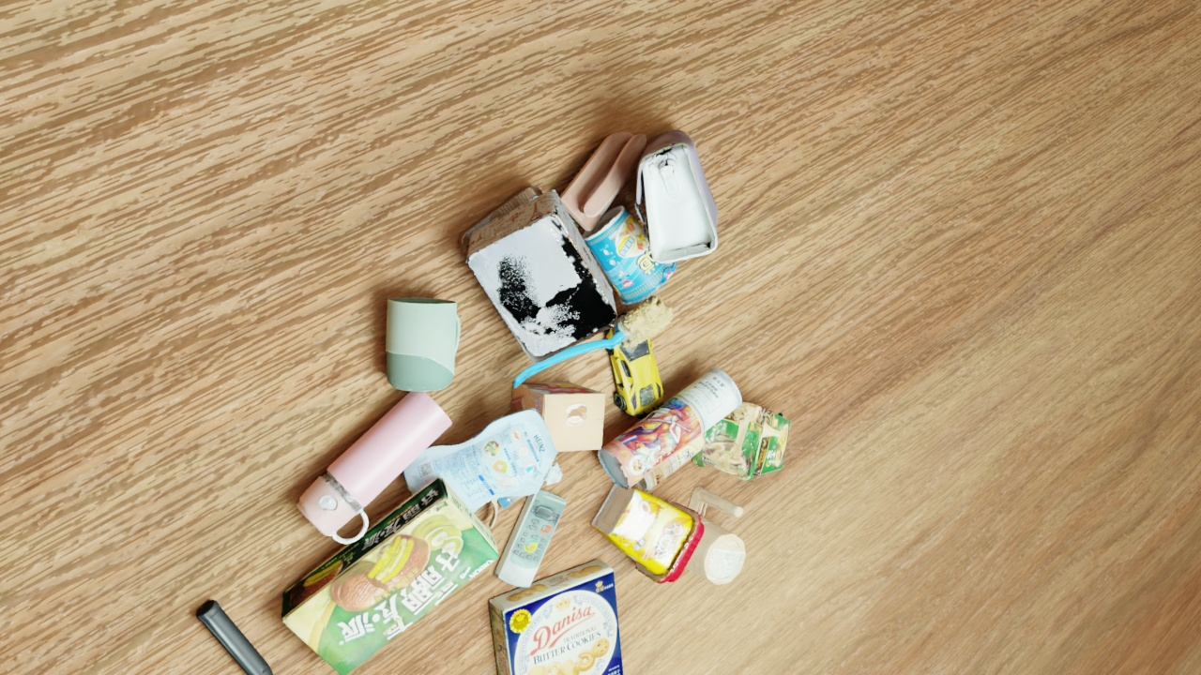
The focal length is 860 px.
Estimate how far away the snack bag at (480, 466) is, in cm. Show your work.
Edge pixels: (408, 488), (548, 430)
Physical span across the view: about 19.1 cm
Span in the image = sqrt((548 - 408)^2 + (488 - 430)^2) = 152 px
Distance = focal length * physical span / span in the image = 860 * 19.1 / 152 = 108.1 cm
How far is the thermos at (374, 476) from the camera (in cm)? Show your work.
Edge pixels: (435, 401), (318, 531)
Physical span across the view: about 21.1 cm
Span in the image = sqrt((435 - 318)^2 + (531 - 401)^2) = 175 px
Distance = focal length * physical span / span in the image = 860 * 21.1 / 175 = 103.7 cm
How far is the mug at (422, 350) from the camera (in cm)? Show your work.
Edge pixels: (424, 298), (424, 392)
Physical span across the view: about 11.6 cm
Span in the image = 392 - 298 = 94 px
Distance = focal length * physical span / span in the image = 860 * 11.6 / 94 = 106.1 cm
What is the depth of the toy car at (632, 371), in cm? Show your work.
Edge pixels: (621, 316), (648, 412)
Physical span across the view: about 14.4 cm
Span in the image = sqrt((648 - 621)^2 + (412 - 316)^2) = 100 px
Distance = focal length * physical span / span in the image = 860 * 14.4 / 100 = 123.8 cm
